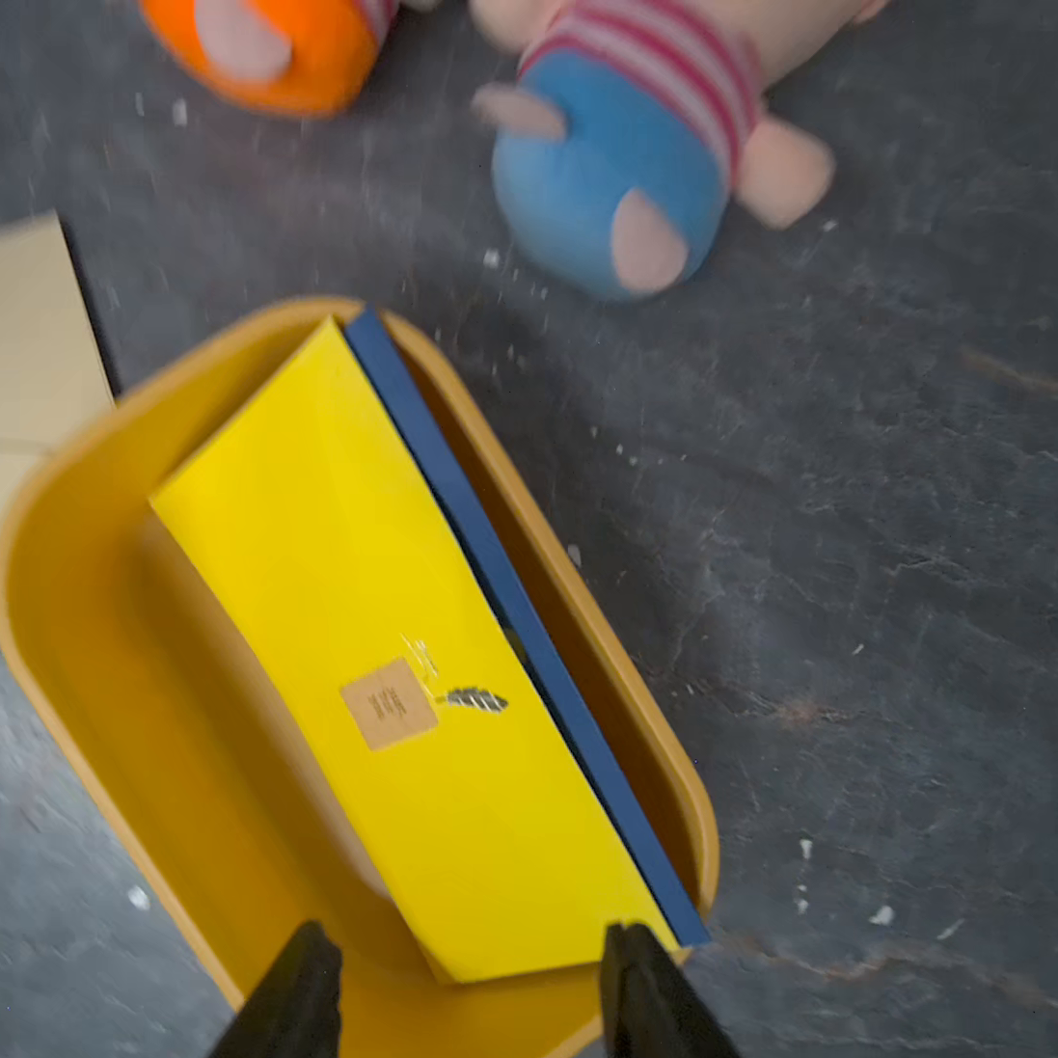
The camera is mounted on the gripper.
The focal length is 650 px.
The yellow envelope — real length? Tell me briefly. It's about 21.1 cm long.
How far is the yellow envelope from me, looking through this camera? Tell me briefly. Around 22.0 cm.
